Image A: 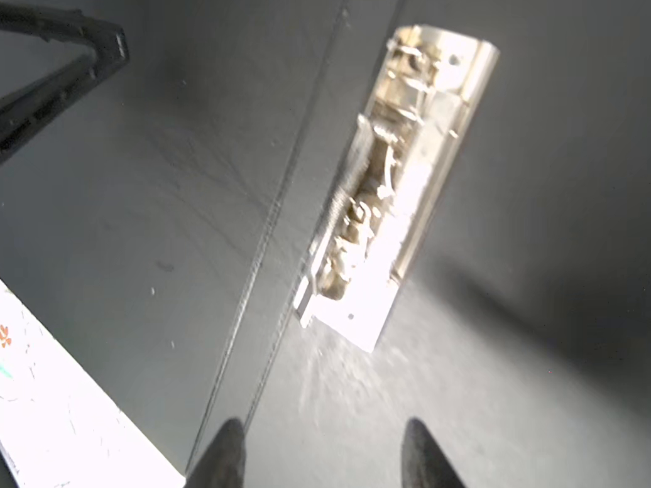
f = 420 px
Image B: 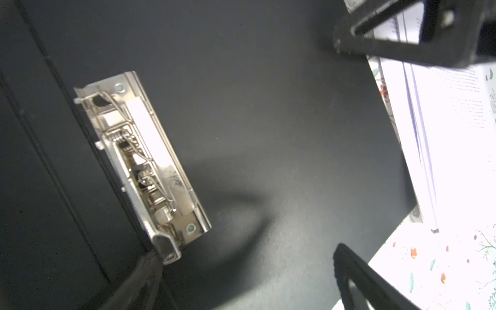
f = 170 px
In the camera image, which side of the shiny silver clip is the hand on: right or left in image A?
left

